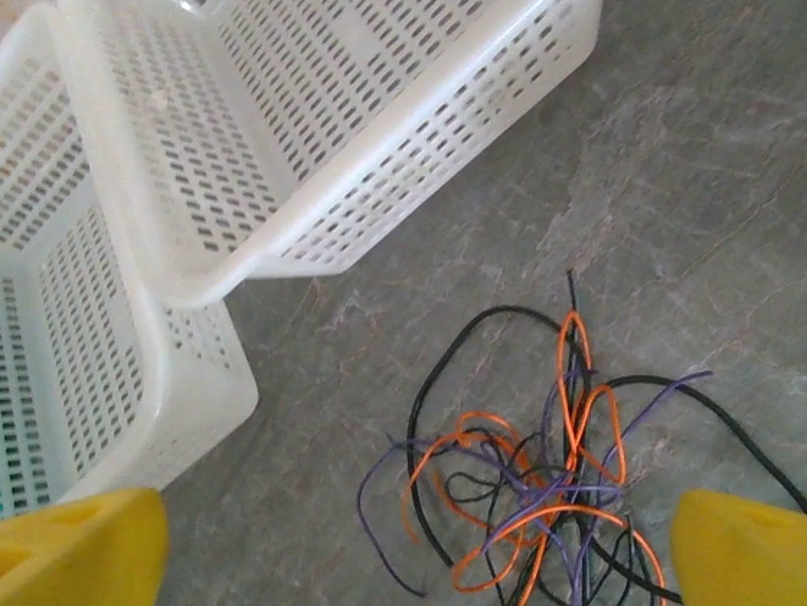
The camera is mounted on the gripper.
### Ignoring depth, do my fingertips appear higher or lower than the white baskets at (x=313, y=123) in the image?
Lower.

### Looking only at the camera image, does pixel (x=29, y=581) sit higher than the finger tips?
No.

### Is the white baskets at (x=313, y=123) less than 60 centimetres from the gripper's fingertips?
Yes.

